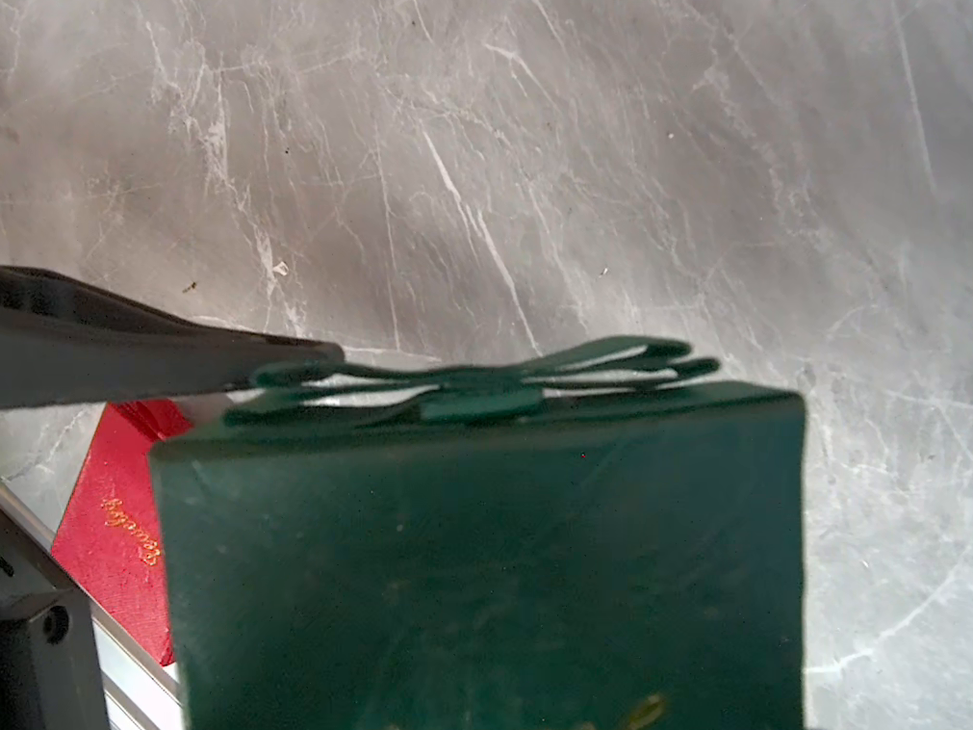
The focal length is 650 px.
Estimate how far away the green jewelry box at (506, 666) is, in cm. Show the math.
Actual span ≈ 8.0 cm
Opposite edges: (180, 670), (801, 663)
Span in pixels = √((801 - 180)² + (670 - 663)²) = 621 px
Depth = focal length · actual span / span in pixels = 650 · 8.0 / 621 = 8.4 cm
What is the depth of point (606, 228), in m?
0.255
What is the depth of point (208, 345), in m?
0.106
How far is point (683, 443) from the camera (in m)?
0.082
